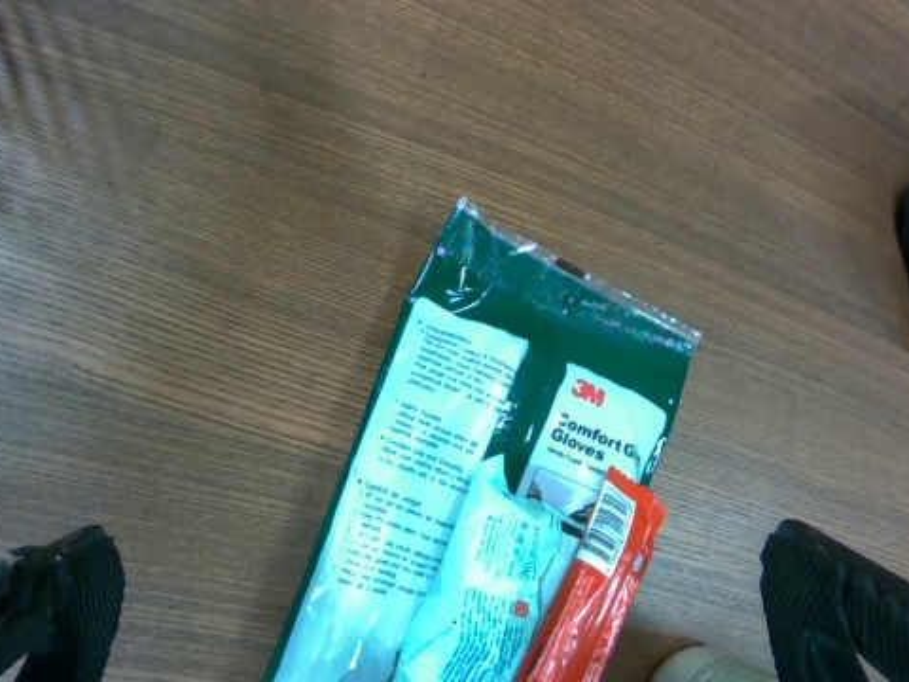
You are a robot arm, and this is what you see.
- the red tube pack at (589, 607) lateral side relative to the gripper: right
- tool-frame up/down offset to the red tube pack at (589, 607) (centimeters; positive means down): 10.8
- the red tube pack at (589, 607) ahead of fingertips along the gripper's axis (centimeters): 8.4
